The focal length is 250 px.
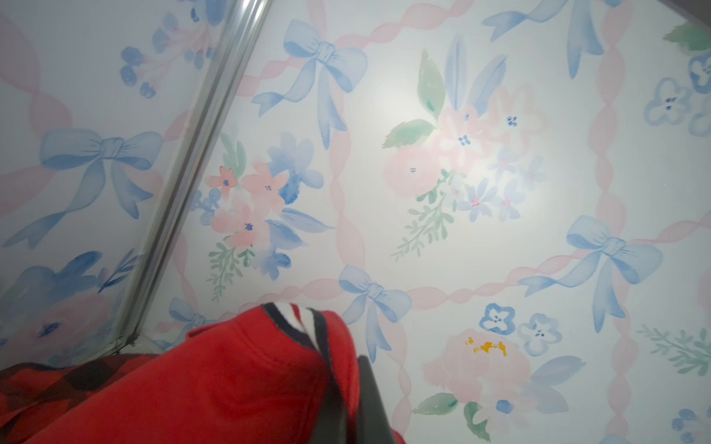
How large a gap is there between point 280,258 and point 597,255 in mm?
548

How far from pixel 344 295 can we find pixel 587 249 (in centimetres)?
41.8

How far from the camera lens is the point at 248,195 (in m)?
0.47

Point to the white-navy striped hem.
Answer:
(296, 319)

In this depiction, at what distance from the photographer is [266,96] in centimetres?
43.4

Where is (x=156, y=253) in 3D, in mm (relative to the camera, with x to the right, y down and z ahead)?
(-376, 48, 485)

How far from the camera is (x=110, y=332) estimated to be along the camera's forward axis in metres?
0.53

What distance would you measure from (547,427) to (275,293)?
0.57 m

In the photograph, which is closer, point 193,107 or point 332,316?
point 332,316

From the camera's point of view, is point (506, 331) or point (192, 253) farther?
point (192, 253)

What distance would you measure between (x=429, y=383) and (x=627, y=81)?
559 mm

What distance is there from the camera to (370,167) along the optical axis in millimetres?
434

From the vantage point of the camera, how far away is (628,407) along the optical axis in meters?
0.44

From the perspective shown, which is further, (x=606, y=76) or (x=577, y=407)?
(x=577, y=407)

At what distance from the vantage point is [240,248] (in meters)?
0.49

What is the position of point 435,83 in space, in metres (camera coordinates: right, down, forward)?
(0.137, -0.215, 0.398)

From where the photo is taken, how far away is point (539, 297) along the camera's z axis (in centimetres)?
43.3

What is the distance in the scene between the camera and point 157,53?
1.053 feet
